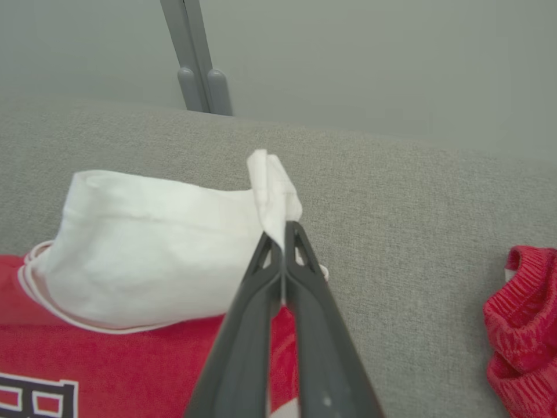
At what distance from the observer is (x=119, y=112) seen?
30.7 centimetres

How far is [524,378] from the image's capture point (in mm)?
140

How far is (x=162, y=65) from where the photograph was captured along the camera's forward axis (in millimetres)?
600

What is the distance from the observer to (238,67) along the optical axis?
576 mm

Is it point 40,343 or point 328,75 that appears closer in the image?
point 40,343

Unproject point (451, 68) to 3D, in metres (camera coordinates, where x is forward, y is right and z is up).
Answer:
(0.507, 0.306, 0.248)

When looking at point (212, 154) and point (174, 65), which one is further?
point (174, 65)

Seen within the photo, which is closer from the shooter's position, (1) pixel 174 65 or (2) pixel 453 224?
(2) pixel 453 224

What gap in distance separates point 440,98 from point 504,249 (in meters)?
0.443

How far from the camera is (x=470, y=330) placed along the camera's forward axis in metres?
0.177

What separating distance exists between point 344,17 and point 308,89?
0.472 ft

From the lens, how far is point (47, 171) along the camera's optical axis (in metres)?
0.243

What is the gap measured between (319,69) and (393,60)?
0.436 feet

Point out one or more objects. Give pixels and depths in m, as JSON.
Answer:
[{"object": "grey post", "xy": [197, 58], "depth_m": 0.576}]

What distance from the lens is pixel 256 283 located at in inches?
2.90

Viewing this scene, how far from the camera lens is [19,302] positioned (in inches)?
5.20

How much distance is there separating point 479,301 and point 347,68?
477 mm

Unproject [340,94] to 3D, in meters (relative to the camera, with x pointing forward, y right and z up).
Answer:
(0.584, 0.124, 0.231)
